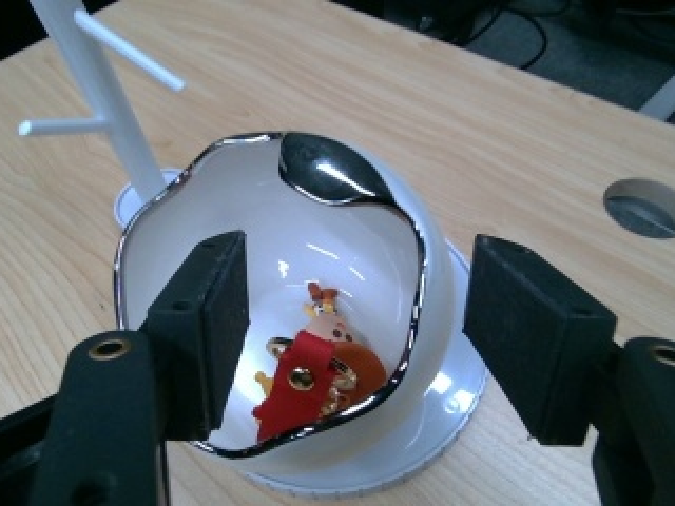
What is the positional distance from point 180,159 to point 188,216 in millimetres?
151

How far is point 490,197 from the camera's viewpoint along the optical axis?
11.86 inches

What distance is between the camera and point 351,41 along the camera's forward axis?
41.8 cm

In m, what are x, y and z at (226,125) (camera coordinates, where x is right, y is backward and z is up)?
(-0.088, -0.362, 0.102)

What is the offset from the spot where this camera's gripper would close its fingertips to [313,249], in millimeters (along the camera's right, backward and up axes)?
(-17, -117, 10)

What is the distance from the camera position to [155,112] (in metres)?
0.377

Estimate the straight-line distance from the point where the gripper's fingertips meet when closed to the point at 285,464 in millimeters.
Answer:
75

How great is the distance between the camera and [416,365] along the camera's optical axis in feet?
0.474

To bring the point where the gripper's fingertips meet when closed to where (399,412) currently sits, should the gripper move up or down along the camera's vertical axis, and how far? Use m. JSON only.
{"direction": "down", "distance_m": 0.044}

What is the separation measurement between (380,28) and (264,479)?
0.391 metres

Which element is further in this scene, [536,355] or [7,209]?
[7,209]

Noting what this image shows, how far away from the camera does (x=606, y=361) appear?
2.94 inches

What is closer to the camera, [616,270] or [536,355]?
[536,355]

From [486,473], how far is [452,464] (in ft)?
0.049

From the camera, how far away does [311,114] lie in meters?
0.362

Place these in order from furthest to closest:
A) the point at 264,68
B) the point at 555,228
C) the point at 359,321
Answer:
the point at 264,68 → the point at 555,228 → the point at 359,321

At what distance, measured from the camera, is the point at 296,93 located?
378mm

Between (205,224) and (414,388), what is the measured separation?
0.125m

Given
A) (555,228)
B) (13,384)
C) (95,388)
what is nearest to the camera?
(95,388)

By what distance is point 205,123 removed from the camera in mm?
364

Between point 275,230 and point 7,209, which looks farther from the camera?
point 7,209

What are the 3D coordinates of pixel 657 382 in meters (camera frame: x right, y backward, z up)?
(0.043, -0.063, -0.017)

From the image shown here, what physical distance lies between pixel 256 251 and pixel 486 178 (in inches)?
6.60

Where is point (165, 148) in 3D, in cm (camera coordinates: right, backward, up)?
(-13.3, -34.9, 8.1)

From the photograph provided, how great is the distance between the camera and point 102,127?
0.234 meters

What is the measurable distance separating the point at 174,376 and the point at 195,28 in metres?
0.465

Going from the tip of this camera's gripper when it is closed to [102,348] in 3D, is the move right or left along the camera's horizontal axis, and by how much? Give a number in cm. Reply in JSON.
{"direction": "left", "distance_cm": 4.0}
